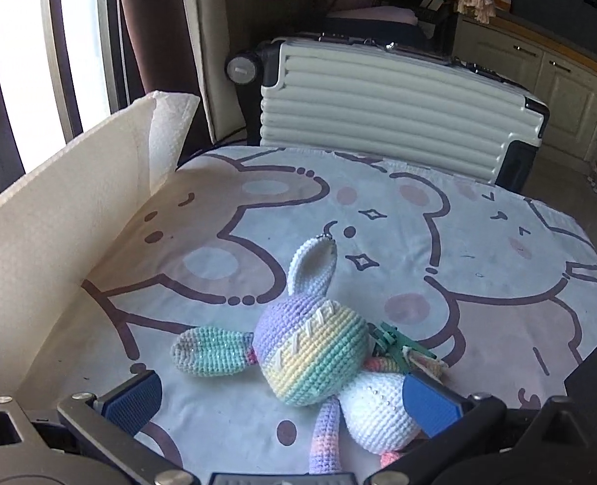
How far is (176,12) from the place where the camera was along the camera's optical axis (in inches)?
17.12

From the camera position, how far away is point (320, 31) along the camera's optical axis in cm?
68.8

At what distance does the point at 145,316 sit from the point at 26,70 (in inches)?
14.11

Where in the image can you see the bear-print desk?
[454,245]

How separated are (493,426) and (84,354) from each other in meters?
0.335

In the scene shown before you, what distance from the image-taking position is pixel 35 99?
1.203ft

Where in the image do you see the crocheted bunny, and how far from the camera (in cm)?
(313, 358), 23.7 cm

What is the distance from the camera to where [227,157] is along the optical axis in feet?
1.905

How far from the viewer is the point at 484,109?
0.507 m

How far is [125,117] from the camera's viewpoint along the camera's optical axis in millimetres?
385

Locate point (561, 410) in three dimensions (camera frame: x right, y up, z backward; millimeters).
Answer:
(74, -43, -74)

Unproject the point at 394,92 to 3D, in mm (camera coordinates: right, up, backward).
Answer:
(149, 237, -525)

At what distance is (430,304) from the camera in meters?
0.356

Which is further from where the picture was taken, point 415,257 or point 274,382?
point 415,257

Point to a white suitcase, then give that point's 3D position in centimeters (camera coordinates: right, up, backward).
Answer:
(386, 103), at (13.8, 22.2, -53.8)

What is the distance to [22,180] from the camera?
0.838 ft

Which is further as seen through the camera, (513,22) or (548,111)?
(513,22)

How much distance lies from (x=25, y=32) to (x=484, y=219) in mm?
682

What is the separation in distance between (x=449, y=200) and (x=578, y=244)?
0.251 m

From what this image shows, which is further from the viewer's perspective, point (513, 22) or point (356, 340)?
point (513, 22)
